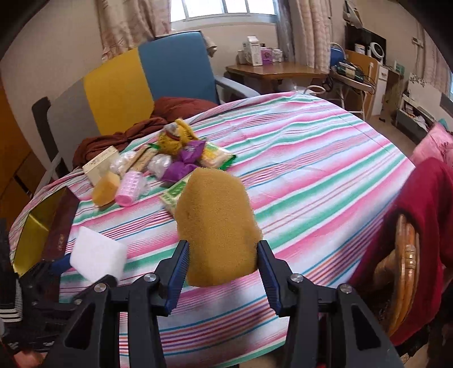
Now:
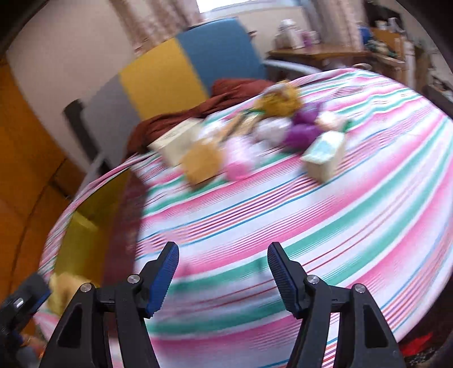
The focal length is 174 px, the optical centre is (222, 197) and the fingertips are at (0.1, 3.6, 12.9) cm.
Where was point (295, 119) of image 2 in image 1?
[177, 157]
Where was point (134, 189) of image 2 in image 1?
[69, 201]
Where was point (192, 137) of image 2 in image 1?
[110, 164]
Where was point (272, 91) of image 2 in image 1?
[164, 131]
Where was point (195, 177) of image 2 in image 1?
[97, 202]
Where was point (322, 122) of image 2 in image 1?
[202, 159]
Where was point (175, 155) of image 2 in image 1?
[95, 179]
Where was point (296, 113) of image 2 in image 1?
[179, 151]
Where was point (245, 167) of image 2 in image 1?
[127, 198]
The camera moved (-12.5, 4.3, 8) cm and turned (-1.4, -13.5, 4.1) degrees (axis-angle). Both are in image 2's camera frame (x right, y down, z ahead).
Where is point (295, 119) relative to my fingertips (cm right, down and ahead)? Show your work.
In image 1: (177, 157)
Lens distortion: too large to triangulate
Depth by eye ~ 23.4 cm
Right of the camera ~ 11.3 cm
Down from the camera ~ -12.2 cm
Offset = (right, down, depth) - fingertips = (11.3, -12.2, 23.4) - (0.1, 3.6, 12.9) = (11.2, -15.8, 10.5) cm
Between the fingers? no
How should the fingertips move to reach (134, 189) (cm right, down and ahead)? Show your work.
In image 1: (69, 201)
Lens distortion: too large to triangulate
Depth by eye ~ 25.4 cm
Right of the camera ~ -14.2 cm
Down from the camera ~ -1.3 cm
Offset = (right, down, depth) - fingertips = (-14.2, -1.3, 25.4) - (0.1, 3.6, 12.9) = (-14.3, -4.9, 12.5) cm
Between the fingers? no
